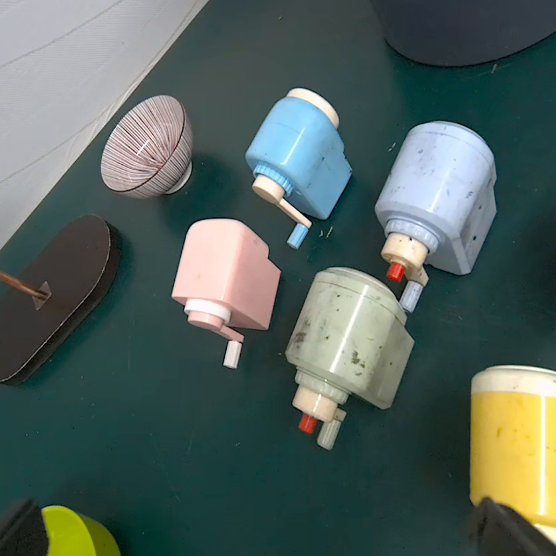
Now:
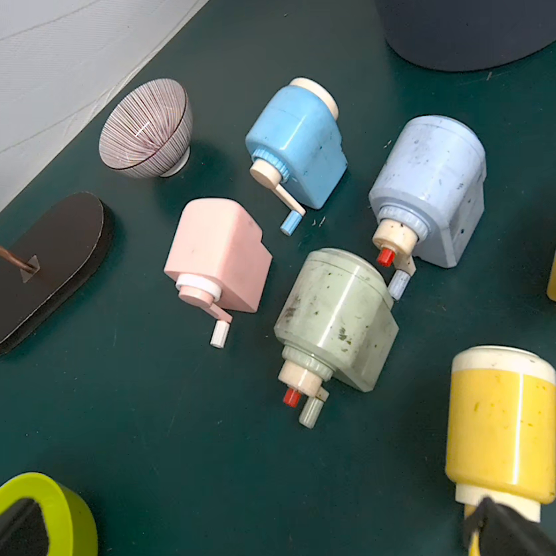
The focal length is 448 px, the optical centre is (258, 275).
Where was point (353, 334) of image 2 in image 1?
[366, 356]
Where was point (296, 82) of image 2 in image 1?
[294, 92]
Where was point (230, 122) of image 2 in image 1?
[231, 133]
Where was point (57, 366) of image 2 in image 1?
[74, 392]
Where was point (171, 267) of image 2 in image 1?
[178, 292]
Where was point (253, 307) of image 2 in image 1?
[264, 325]
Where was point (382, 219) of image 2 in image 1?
[390, 233]
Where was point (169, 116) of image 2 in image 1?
[168, 132]
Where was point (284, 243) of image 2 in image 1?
[292, 256]
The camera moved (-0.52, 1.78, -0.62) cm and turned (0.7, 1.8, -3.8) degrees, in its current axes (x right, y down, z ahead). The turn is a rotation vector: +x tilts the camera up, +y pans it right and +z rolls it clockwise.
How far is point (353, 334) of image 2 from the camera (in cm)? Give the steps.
Match in image 1: (366, 356)
Lens distortion: small
Without the rotation = (366, 356) rotated by (-0.7, -1.8, 3.8) degrees = (346, 368)
Parallax in y = 368 - 334 = 34 px
Pixels from centre = 368 - 275 = 93 px
Depth = (focal length * move down - pixels from centre * move ahead) / parallax = (448 * 1.78 - 93 * (-0.62)) / 34 = (797.44 - (-57.66)) / 34 = 855.1 / 34 = 25.2 cm
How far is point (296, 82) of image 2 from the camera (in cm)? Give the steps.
Match in image 1: (294, 92)
Lens distortion: small, but non-square pixels can throw off triangulation
Depth ≈ 35.7 cm
